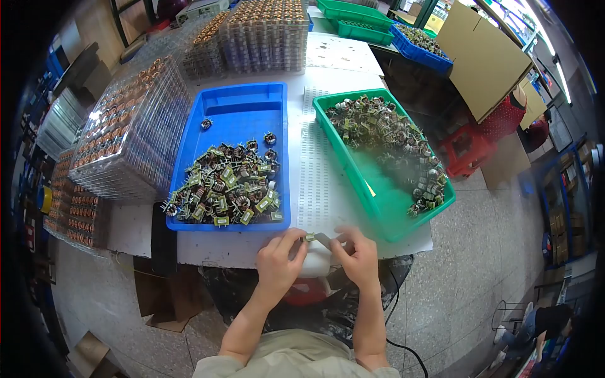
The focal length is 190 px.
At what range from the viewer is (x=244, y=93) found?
44.7cm

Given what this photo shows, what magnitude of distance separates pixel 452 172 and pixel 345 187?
5.262 ft

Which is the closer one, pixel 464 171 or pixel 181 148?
pixel 181 148

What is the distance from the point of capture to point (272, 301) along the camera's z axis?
31.2 centimetres

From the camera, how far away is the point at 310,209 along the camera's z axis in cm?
40.0

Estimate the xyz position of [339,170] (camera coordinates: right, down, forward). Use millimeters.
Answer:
(69, -55, 435)

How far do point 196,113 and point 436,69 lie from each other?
1.165 m

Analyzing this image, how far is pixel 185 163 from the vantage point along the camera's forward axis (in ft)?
1.198

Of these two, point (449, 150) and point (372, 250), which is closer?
point (372, 250)

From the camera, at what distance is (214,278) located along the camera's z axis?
17.93 inches

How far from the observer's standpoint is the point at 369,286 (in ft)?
1.016

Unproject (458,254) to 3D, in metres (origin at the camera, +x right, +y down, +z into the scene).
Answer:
(1.205, 0.484, 1.164)

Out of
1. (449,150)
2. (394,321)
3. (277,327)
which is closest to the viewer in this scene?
(277,327)

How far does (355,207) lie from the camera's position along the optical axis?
1.336 feet

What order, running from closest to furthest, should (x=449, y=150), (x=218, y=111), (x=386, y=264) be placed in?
(x=218, y=111)
(x=386, y=264)
(x=449, y=150)

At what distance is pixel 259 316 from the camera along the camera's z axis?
12.35 inches

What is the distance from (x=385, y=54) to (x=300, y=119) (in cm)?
112.3

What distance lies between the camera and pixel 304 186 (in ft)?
1.367

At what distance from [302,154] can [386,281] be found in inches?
17.09

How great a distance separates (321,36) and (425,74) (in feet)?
3.467

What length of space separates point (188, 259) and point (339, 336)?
16.70 inches

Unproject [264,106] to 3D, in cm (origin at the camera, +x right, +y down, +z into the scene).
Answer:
(-12.2, -24.0, 48.0)

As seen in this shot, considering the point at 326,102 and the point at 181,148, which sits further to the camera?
the point at 326,102
